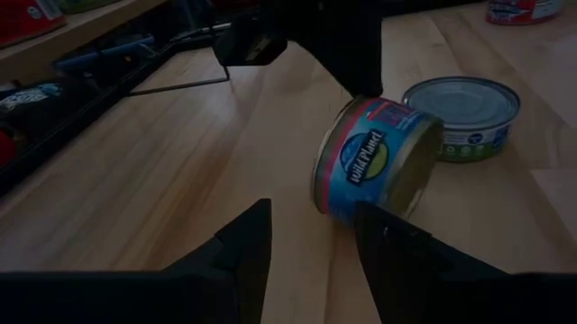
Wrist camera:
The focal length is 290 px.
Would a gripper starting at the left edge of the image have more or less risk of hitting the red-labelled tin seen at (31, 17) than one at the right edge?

More

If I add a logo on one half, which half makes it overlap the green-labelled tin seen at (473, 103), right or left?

Right

